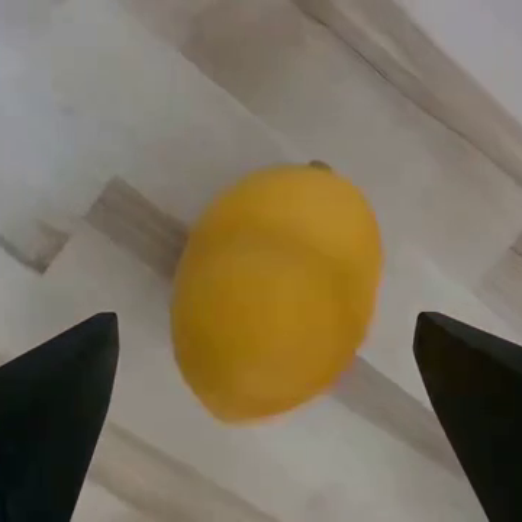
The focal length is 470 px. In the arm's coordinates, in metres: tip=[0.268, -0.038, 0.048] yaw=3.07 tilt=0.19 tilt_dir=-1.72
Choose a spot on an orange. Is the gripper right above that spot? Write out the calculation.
Orange: at (273, 289)
Going straight down, the gripper lands at: (276, 328)
Error right in the picture ~ -0.001 m
Error up in the picture ~ 0.010 m
Picture right, in the arm's axes = (cos(yaw), sin(yaw)) = (cos(3.07), sin(3.07)) = (-0.997, 0.072)
Picture up, in the arm's axes = (-sin(yaw), cos(yaw)) = (-0.072, -0.997)
Move = error right * picture right + error up * picture up = -0.001 * (-0.997, 0.072) + 0.010 * (-0.072, -0.997) = (0.000, -0.010) m
Target = tip + move = (0.268, -0.038) + (0.000, -0.010) = (0.268, -0.048) m
Length of the move = sqrt(0.000**2 + (-0.010)**2) = 0.010 m
Lined up (within 0.02 m)? 0.010 < 0.02, so yes
